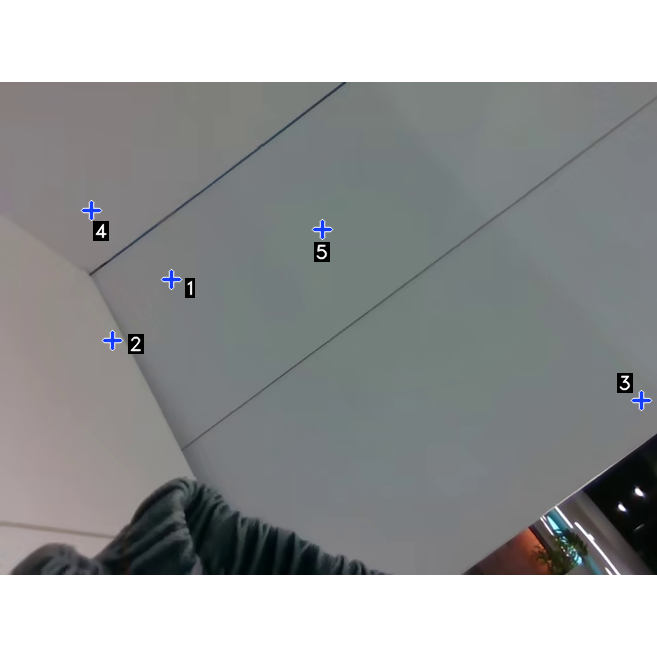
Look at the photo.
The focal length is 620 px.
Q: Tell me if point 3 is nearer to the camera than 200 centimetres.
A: yes
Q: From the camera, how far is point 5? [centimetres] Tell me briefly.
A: 97 centimetres from the camera.
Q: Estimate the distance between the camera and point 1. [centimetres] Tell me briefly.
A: Looks like 103 centimetres.
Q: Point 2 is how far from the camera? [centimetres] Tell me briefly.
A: Close to 101 centimetres.
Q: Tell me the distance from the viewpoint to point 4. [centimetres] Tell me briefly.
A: Roughly 97 centimetres from the viewpoint.
